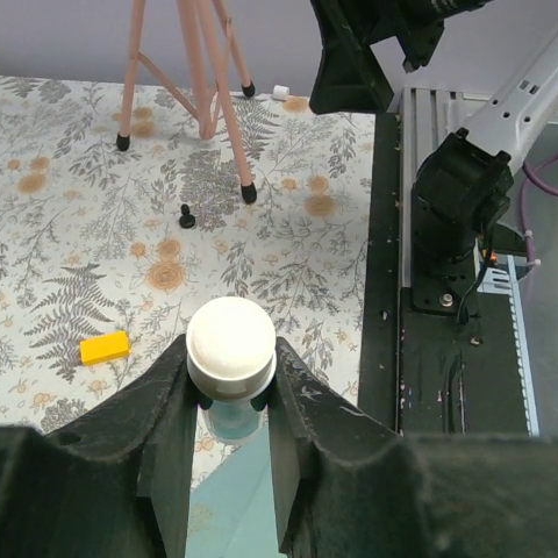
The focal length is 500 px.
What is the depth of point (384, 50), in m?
0.749
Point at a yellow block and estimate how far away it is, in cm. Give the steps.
Pixel: (108, 348)
Opposite edges: (81, 354), (129, 342)
Size in the image = sqrt((129 - 81)**2 + (354 - 342)**2) = 49 px
Real size ~ 5.2 cm
Depth = focal length * real size / size in the image = 500 * 5.2 / 49 = 53.1 cm
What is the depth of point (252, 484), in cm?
46.1
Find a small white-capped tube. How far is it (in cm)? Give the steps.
Pixel: (231, 328)
Opposite edges: (187, 370), (274, 370)
Size in the image = 274 - 187 = 87 px
Real size ~ 2.0 cm
Depth = focal length * real size / size in the image = 500 * 2.0 / 87 = 11.5 cm
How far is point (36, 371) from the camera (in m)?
0.538
